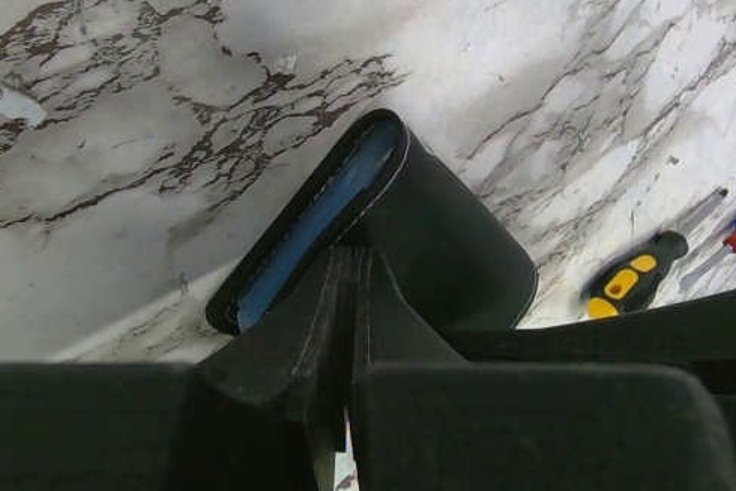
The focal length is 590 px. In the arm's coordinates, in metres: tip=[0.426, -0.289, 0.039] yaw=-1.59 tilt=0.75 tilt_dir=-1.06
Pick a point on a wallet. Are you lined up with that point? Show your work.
Wallet: at (382, 195)
Where the gripper would land, going straight down: (308, 229)
Gap right in the picture ≈ 0.010 m
Gap up in the picture ≈ 0.015 m
Picture right, in the arm's axes = (cos(yaw), sin(yaw)) = (cos(-1.59), sin(-1.59)) = (-0.019, -1.000)
Picture up, in the arm's axes = (-sin(yaw), cos(yaw)) = (1.000, -0.019)
Move = gap right × picture right + gap up × picture up = 0.010 × (-0.019, -1.000) + 0.015 × (1.000, -0.019) = (0.015, -0.010) m
New position = tip + move = (0.426, -0.289) + (0.015, -0.010) = (0.441, -0.299) m
Distance to move = √(0.015² + (-0.010)²) = 0.018 m
Lined up (within 0.02 m)? 0.018 < 0.02, so yes
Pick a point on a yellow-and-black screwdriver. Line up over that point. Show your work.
Yellow-and-black screwdriver: at (625, 287)
Where the gripper would land, going straight down: (308, 229)
Gap right in the picture ≈ 0.176 m
Gap up in the picture ≈ -0.105 m
Picture right, in the arm's axes = (cos(yaw), sin(yaw)) = (cos(-1.59), sin(-1.59)) = (-0.019, -1.000)
Picture up, in the arm's axes = (-sin(yaw), cos(yaw)) = (1.000, -0.019)
Move = gap right × picture right + gap up × picture up = 0.176 × (-0.019, -1.000) + (-0.105) × (1.000, -0.019) = (-0.108, -0.174) m
New position = tip + move = (0.426, -0.289) + (-0.108, -0.174) = (0.318, -0.463) m
Distance to move = √((-0.108)² + (-0.174)²) = 0.205 m
Lined up to begin with (within 0.02 m)? 0.205 ≥ 0.02, so no
